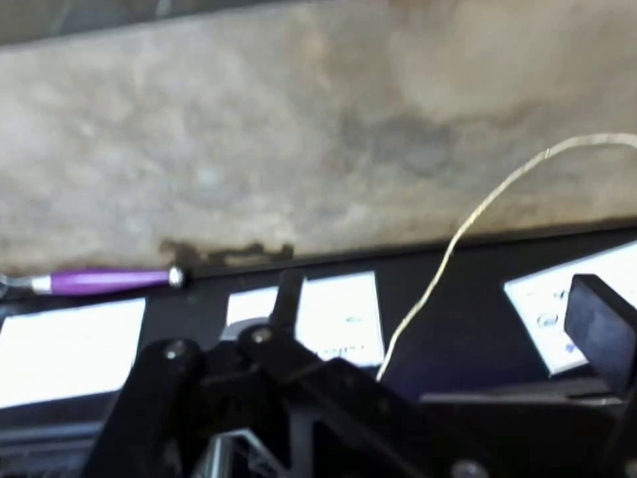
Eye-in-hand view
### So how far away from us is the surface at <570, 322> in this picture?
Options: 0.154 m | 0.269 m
0.154 m

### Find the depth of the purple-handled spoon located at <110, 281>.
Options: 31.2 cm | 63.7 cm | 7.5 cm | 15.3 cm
31.2 cm

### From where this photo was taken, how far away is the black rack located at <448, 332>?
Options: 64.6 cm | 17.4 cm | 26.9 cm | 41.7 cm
26.9 cm

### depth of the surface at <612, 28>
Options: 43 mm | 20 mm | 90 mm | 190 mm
190 mm

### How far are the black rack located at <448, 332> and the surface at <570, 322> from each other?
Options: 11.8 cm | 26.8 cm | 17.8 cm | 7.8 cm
11.8 cm

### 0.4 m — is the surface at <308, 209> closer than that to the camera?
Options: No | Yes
Yes

